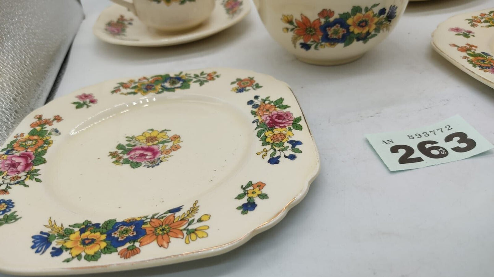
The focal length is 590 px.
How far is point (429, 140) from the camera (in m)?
0.34
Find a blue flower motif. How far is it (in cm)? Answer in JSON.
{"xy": [125, 232], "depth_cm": 28.5}
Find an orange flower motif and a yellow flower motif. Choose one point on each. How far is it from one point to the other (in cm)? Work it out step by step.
Orange flower motif: at (163, 231), depth ≈ 28.2 cm
Yellow flower motif: at (85, 243), depth ≈ 28.0 cm
Gap in the image plane ≈ 3.7 cm
Depth gap = 28.2 − 28.0 = 0.2 cm
Straight-line distance = √(gap in the image plane² + depth gap²) = √(3.7² + 0.2²) = 3.7 cm
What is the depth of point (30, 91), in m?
0.44
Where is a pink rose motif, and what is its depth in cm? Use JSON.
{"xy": [144, 153], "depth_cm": 36.3}
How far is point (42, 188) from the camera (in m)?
0.32
